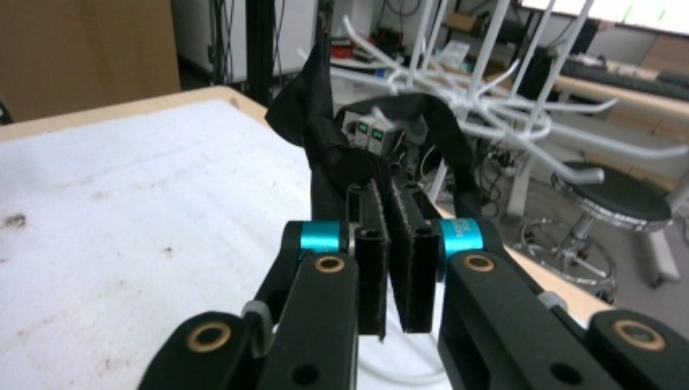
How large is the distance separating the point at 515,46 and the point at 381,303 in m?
2.953

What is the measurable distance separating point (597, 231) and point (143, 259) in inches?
71.33

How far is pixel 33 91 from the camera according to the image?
1562mm

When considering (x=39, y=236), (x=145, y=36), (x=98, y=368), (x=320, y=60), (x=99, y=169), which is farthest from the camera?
(x=145, y=36)

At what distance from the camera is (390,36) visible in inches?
118.94

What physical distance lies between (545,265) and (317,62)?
1.325m

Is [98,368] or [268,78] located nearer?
[98,368]

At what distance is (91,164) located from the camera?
441mm

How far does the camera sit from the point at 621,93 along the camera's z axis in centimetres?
111.3

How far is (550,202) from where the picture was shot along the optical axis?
165.8 centimetres

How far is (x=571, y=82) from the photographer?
1152 millimetres

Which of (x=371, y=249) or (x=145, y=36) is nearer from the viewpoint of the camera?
(x=371, y=249)

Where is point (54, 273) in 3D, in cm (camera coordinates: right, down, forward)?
(-25.4, 7.0, 30.8)

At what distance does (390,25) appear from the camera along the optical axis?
3156mm

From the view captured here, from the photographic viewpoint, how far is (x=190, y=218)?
38.6cm

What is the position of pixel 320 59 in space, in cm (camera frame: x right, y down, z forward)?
(-1.3, -7.5, 19.7)

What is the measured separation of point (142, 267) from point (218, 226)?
8.2 cm
